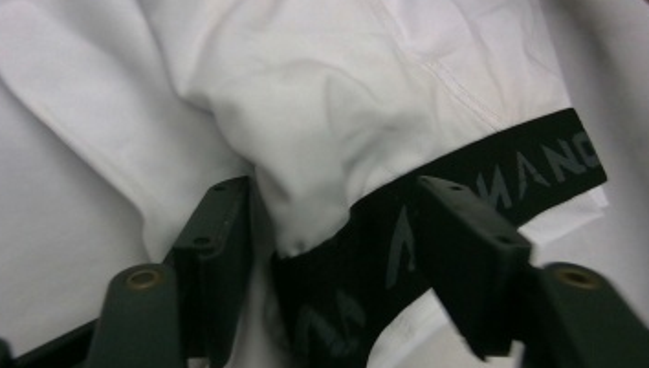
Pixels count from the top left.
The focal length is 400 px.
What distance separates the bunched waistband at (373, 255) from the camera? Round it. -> Approx. 0.10 m
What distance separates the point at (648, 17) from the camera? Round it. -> Approx. 0.29 m
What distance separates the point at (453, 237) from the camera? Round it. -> Approx. 0.08 m
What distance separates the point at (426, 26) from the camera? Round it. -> Approx. 0.16 m
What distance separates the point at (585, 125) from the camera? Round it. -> Approx. 0.22 m
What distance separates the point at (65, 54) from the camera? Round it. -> Approx. 0.10 m
